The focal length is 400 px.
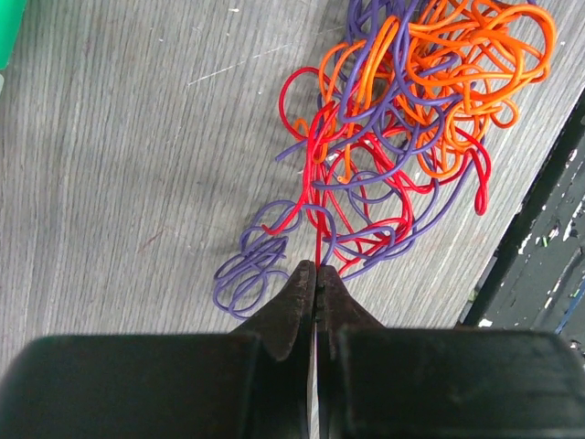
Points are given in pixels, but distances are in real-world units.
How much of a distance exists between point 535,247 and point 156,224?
0.214 metres

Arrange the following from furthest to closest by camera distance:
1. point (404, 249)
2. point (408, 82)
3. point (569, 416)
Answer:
point (404, 249) > point (408, 82) > point (569, 416)

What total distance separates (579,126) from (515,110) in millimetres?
62

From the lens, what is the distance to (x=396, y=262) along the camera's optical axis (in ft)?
0.716

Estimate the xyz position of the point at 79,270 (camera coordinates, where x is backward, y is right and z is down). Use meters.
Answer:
(-0.195, -0.101, 0.024)

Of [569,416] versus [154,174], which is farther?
[154,174]

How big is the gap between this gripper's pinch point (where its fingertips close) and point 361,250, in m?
0.060

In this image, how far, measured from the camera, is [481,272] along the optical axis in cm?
22.9

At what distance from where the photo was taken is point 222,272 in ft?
0.676

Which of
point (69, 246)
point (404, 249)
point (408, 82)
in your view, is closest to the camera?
point (408, 82)

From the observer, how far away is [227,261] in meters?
0.204

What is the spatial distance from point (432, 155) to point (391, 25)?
0.216 feet

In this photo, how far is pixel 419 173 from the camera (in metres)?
0.198

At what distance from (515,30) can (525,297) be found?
15.9 centimetres

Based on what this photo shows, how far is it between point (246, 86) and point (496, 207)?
0.149 m

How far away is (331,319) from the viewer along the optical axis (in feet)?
0.290

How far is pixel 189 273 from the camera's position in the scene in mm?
204

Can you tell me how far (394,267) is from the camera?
21.9 cm

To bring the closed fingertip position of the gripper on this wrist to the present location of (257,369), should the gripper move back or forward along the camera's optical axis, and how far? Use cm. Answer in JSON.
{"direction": "back", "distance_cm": 11.0}

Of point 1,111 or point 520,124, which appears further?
point 520,124

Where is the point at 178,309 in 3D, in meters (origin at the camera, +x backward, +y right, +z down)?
(-0.211, -0.059, 0.047)

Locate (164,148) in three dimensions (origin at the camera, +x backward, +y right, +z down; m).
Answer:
(-0.178, -0.056, -0.031)

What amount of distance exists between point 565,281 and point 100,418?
0.924 feet

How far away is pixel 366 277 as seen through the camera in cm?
21.9

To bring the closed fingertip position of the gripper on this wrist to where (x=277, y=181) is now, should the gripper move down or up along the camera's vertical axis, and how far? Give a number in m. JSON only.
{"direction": "up", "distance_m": 0.037}

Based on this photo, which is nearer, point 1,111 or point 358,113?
point 358,113

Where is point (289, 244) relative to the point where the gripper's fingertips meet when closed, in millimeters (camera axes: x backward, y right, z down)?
(-56, -10, -6)
